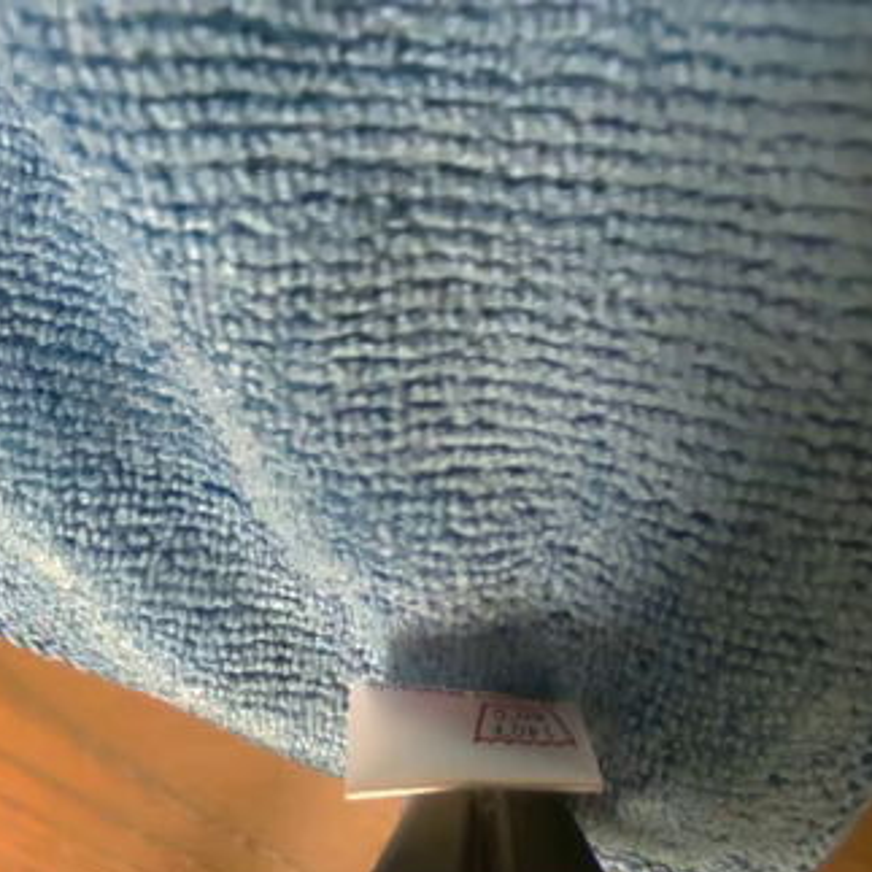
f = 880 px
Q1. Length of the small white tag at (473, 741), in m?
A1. It's 0.024 m long.

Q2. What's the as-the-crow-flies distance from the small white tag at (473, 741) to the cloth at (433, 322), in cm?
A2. Roughly 4.1 cm.

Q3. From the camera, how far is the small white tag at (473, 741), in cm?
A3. About 8.4 cm from the camera.

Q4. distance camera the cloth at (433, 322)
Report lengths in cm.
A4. Roughly 6.8 cm.

